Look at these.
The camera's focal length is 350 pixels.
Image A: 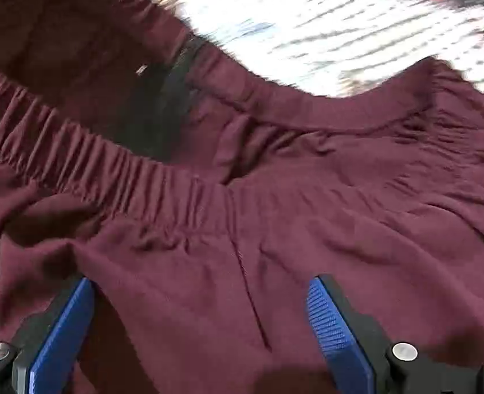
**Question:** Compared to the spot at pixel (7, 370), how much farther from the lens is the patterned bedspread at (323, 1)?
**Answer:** 35.8 cm

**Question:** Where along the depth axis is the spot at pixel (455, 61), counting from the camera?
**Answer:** 35.4 cm

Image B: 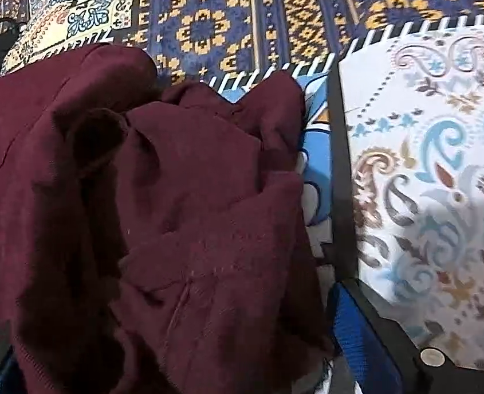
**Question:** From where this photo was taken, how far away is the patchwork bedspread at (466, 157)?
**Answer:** 11.6 cm

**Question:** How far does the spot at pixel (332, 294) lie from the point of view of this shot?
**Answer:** 11.2 cm

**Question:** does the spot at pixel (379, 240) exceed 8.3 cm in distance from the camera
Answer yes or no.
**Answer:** yes

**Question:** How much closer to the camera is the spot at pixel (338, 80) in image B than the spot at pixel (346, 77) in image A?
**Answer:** 17.5 cm

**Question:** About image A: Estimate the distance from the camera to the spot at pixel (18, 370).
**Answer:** 6.1 cm

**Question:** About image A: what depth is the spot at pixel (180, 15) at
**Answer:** 45.7 cm

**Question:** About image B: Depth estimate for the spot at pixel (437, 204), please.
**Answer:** 11.5 cm

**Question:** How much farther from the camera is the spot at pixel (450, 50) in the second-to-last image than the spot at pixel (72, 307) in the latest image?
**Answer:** 26.9 cm

